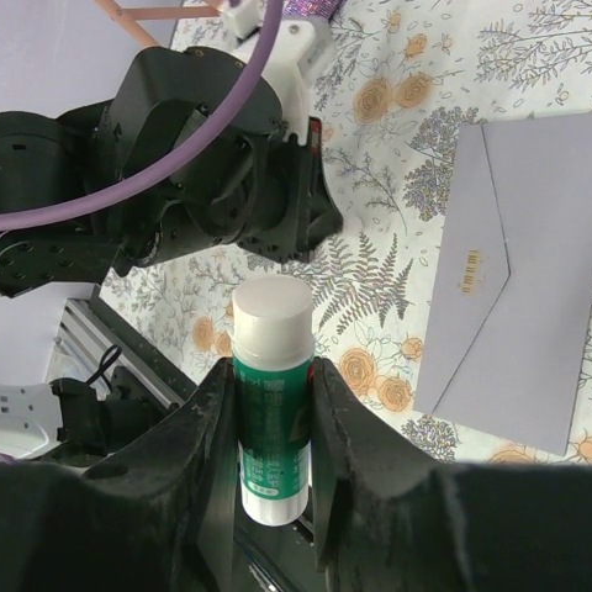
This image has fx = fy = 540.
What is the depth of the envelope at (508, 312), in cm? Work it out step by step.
Physical size ≈ 21.9 cm
Edges: (487, 432), (543, 119)
Apparent size = √((543 − 487)² + (432 − 119)²) = 318 px
Depth = focal length × physical size ÷ apparent size = 540 × 21.9 ÷ 318 = 37.2 cm
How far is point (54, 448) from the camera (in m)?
0.536
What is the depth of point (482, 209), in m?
0.387
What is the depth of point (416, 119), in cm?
43.6
